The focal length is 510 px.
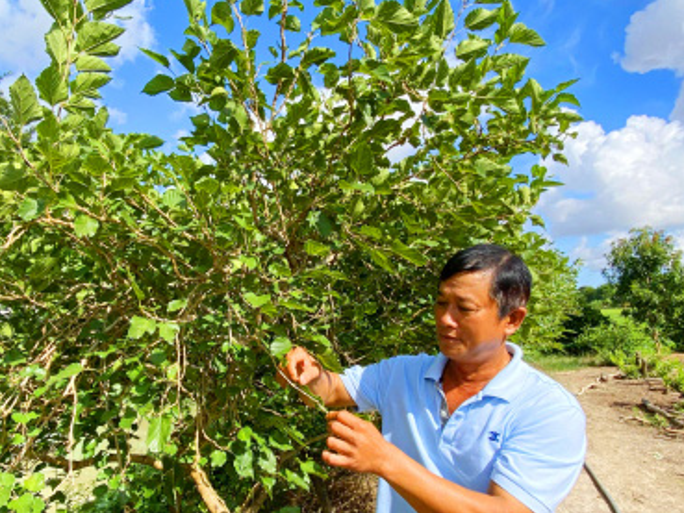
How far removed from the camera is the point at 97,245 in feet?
4.32

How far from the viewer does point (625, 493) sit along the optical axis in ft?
22.3

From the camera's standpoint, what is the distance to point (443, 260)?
97.2 inches

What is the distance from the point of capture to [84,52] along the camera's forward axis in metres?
1.00

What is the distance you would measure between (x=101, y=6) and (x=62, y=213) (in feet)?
1.58

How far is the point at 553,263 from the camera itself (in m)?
3.34

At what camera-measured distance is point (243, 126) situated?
1.49 m

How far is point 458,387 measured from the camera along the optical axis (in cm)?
187

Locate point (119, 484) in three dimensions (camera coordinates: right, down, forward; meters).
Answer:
(-0.74, 0.76, 1.58)

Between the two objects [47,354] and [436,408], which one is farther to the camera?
[436,408]

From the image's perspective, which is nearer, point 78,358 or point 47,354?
point 47,354

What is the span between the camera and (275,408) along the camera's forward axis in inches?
91.9

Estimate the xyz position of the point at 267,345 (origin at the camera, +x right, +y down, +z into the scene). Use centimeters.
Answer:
(-22, 26, 144)

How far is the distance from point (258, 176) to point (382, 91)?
0.49 metres

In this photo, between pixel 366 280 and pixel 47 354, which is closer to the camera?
pixel 47 354

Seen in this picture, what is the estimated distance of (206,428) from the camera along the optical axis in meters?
1.81

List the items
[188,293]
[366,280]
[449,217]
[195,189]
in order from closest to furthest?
1. [195,189]
2. [188,293]
3. [449,217]
4. [366,280]

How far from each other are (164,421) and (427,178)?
4.15ft

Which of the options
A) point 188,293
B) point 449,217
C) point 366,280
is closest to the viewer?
point 188,293

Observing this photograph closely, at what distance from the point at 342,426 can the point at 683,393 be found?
1253cm

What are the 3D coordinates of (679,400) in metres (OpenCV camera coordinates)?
(7.08, 3.12, 11.42)

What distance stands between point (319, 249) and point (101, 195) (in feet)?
1.81

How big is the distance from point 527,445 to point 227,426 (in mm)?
1133
